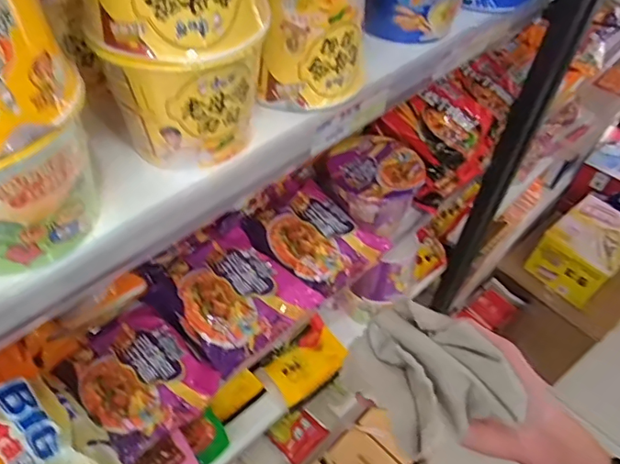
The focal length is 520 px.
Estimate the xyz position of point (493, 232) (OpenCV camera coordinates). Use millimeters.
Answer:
(466, 2, 1345)

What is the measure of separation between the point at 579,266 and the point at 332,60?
125.4 cm

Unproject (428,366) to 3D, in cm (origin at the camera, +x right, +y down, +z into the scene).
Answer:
(9.8, 11.2, 43.6)

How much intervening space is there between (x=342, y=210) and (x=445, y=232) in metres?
0.516

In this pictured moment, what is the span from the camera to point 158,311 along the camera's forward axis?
2.186 ft

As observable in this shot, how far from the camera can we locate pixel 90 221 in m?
0.373

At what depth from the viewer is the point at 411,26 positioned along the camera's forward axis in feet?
1.812

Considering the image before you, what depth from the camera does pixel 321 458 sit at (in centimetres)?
125.6

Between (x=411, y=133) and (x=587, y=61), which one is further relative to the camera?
(x=587, y=61)

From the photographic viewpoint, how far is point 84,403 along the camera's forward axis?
21.92 inches

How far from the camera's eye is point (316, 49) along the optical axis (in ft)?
1.487

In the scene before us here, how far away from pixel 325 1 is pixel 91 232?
0.857ft

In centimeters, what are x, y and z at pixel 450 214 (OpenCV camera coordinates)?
(30.8, -3.9, 116.2)

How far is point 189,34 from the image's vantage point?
1.084 feet

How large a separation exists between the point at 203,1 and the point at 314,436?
1.009 meters

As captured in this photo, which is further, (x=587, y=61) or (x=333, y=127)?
(x=587, y=61)

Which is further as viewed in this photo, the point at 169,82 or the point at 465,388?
the point at 465,388

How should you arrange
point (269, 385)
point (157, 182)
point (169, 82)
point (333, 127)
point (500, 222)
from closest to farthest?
point (169, 82)
point (157, 182)
point (333, 127)
point (269, 385)
point (500, 222)

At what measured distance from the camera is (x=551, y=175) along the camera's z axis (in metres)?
1.655

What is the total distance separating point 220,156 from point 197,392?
0.294 m

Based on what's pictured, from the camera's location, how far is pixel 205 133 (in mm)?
395

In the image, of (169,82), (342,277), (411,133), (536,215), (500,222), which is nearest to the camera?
(169,82)

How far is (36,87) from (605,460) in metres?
0.499
